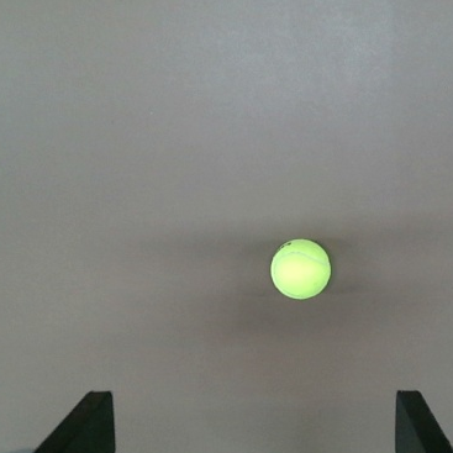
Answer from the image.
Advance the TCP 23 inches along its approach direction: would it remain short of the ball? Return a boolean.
False
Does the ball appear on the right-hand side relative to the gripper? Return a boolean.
True
